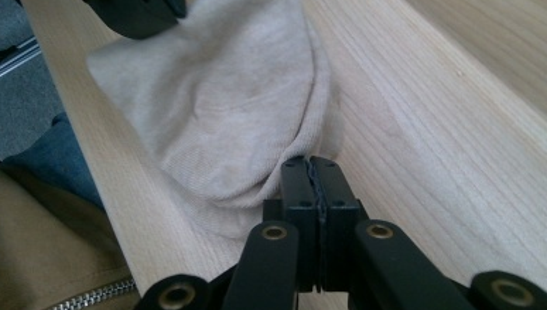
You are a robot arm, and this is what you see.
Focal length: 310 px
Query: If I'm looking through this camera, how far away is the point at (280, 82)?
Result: 10.2 centimeters
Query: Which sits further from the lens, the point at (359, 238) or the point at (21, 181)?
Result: The point at (21, 181)
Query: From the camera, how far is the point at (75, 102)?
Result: 16.2 centimeters
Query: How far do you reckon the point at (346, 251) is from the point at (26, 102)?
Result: 128.2 centimeters
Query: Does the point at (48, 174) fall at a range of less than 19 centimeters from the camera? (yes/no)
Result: No
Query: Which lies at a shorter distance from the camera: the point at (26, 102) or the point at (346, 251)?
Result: The point at (346, 251)
